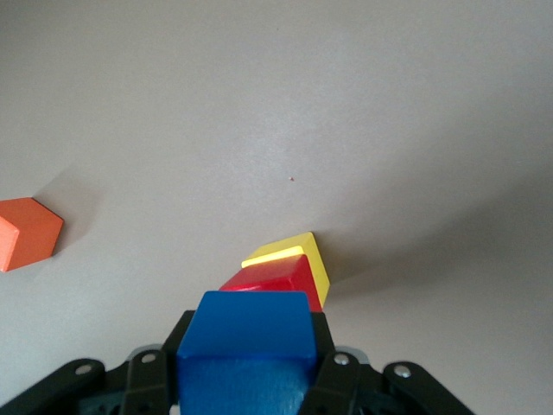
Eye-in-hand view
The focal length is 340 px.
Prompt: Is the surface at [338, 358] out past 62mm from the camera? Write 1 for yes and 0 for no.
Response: 1

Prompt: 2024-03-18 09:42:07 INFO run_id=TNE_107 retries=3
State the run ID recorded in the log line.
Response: TNE_107

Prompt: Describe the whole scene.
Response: A black gripper at the bottom of the view is around a blue block, with a red block and a yellow block just beyond it. An orange block sits apart at the left edge. The surface is plain and grey, with soft shadows falling across it.

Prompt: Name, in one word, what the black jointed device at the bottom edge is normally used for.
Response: Gripping

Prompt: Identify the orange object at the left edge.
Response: It is an orange block.

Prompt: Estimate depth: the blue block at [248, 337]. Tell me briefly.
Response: The camera depth at the blue block at [248, 337] is 123mm.

